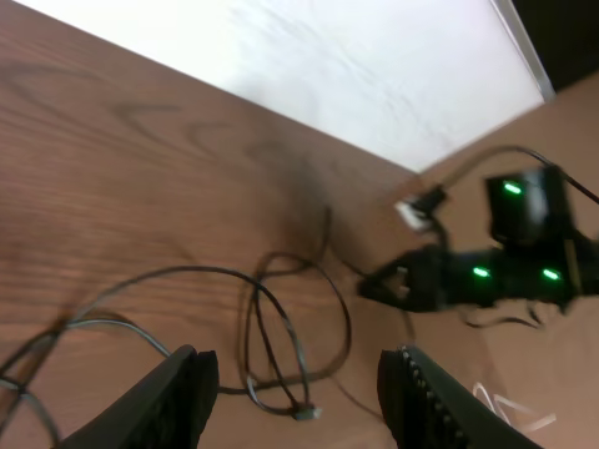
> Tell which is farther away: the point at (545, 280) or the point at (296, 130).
point at (296, 130)
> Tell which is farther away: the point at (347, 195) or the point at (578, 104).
point at (578, 104)
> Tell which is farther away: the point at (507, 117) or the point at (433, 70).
point at (507, 117)
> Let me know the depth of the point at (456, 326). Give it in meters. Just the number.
0.926
